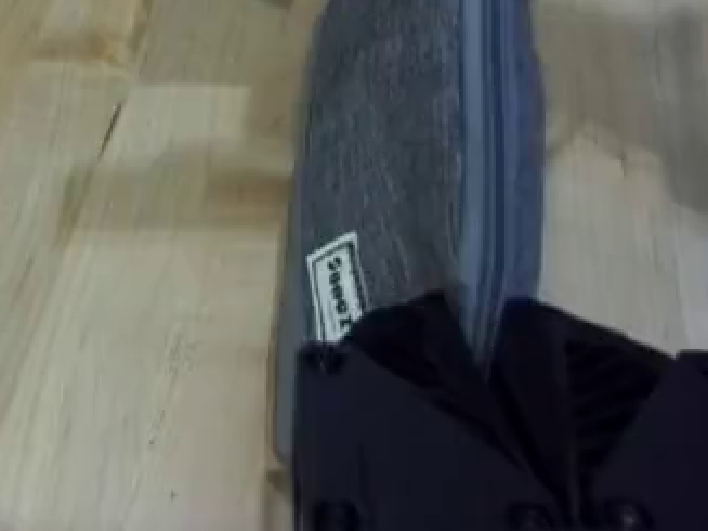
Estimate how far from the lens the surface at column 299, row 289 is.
Roughly 9.6 inches
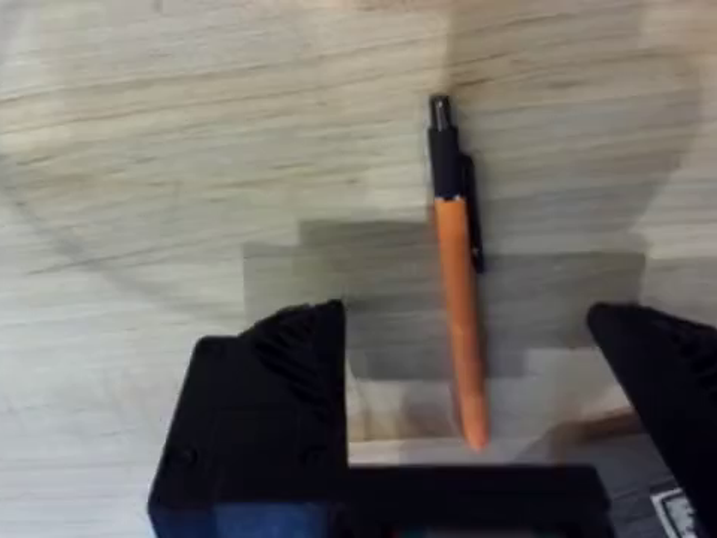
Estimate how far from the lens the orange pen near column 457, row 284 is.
Roughly 7.8 inches
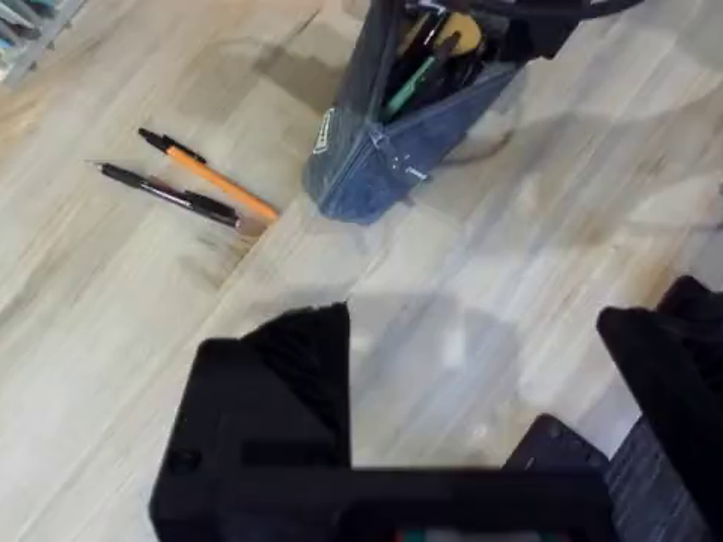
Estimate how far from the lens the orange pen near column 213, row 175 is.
Roughly 18.9 inches
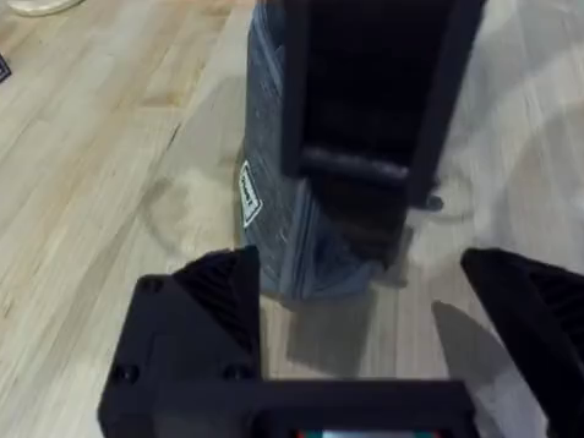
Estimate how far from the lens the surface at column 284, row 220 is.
Roughly 9.0 inches
